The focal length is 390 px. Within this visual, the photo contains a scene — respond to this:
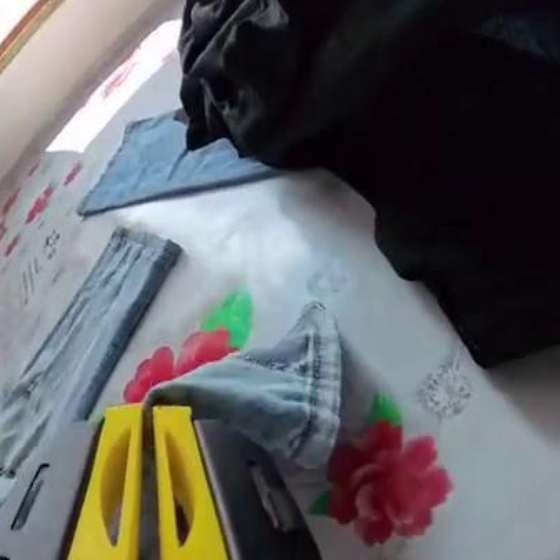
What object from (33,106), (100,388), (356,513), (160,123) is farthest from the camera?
(33,106)

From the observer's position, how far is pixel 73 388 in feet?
1.693

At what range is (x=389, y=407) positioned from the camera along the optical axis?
1.041ft

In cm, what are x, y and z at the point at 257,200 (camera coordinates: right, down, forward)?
(-2.7, -10.9, 56.0)

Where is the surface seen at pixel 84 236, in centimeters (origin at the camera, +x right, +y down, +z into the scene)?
(-43.4, -12.1, 84.2)

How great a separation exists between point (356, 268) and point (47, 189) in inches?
50.50

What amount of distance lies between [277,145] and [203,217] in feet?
0.691

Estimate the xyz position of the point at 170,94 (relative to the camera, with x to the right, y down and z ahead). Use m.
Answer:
(-0.251, -0.518, 1.027)

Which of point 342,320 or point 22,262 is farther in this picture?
point 22,262

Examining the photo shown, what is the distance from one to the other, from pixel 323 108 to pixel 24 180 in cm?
179.0

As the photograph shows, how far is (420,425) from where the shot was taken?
29.8cm

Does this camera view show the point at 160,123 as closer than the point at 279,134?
No

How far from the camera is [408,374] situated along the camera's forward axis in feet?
1.072

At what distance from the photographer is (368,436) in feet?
1.016

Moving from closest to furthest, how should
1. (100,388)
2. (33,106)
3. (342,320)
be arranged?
1. (342,320)
2. (100,388)
3. (33,106)

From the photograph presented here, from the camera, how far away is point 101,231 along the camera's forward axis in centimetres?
80.0

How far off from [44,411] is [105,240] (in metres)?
0.376

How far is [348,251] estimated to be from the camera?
1.416 feet

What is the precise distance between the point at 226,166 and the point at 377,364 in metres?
0.425

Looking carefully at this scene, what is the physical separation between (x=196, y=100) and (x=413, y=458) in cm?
64.5

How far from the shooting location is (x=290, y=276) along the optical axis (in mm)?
452

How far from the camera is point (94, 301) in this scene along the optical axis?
64.1 centimetres
